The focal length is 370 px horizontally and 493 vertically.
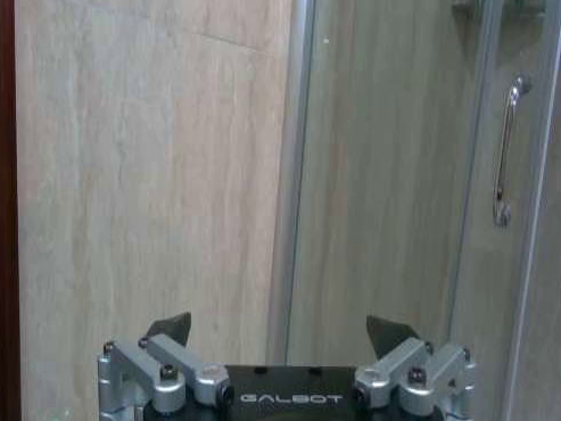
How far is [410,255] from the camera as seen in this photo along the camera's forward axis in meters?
0.63

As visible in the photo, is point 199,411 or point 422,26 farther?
point 422,26

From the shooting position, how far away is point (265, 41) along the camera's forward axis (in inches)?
30.21

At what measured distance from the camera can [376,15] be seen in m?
0.67

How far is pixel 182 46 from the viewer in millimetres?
658

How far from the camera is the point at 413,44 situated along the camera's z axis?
2.036 ft

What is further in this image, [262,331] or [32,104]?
[262,331]

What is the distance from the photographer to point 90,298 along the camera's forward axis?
0.62 meters

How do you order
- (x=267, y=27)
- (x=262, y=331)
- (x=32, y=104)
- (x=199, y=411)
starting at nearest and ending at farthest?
1. (x=199, y=411)
2. (x=32, y=104)
3. (x=267, y=27)
4. (x=262, y=331)

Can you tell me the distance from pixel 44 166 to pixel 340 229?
52.3 centimetres

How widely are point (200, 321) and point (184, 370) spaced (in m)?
0.65

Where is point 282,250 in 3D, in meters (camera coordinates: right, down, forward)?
(0.004, 0.068, 0.838)

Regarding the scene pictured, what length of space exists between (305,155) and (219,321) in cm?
32.7

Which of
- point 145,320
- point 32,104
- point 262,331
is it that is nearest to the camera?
point 32,104

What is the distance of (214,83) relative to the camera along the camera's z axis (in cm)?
70.9

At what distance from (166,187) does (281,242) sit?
282 mm

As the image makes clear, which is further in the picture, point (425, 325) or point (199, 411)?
point (425, 325)

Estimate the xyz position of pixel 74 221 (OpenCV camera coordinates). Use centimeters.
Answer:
(-33.7, 1.3, 58.4)

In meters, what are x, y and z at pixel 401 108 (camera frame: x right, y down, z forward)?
(0.204, -0.130, 0.637)

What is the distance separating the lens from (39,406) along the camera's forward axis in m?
0.59

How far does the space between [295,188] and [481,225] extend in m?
0.38

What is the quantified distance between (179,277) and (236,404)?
0.62 m

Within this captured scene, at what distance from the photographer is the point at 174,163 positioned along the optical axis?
678 mm
